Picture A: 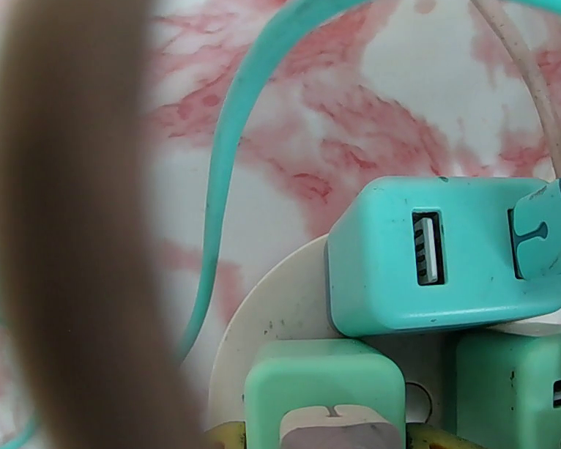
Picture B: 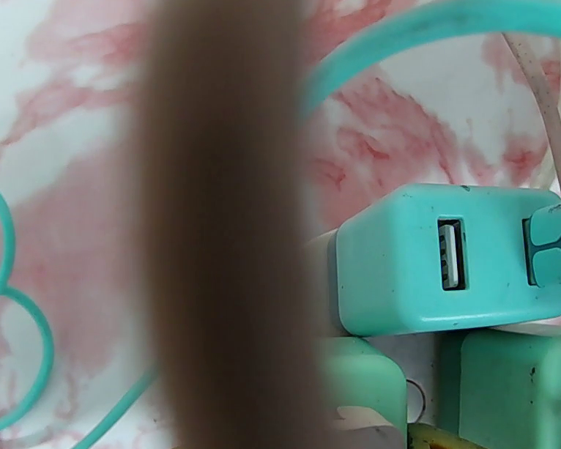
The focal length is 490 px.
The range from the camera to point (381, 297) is 8.6cm.
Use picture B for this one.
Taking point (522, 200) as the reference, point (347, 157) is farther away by 7.4cm.
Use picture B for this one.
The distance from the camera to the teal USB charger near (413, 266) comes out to 8.0cm.
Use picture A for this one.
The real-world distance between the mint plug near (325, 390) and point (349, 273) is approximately 2.4cm.
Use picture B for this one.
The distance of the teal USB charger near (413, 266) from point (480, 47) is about 13.1cm.
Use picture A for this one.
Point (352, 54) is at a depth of 16.3cm.
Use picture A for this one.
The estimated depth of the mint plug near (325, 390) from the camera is 7.3cm.
